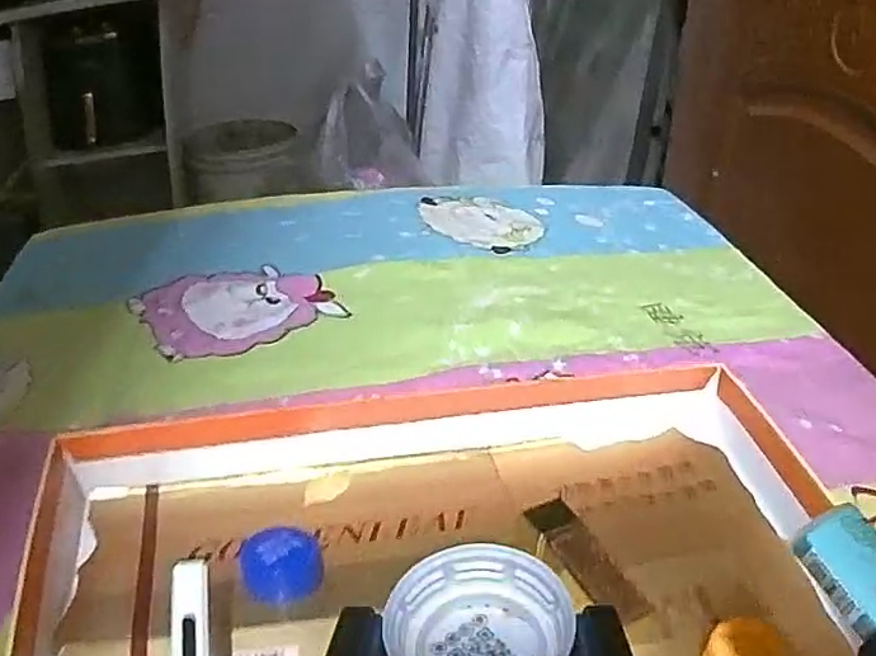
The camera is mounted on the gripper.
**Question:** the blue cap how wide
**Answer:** About 30 millimetres.

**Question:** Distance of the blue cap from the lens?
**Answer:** About 264 millimetres.

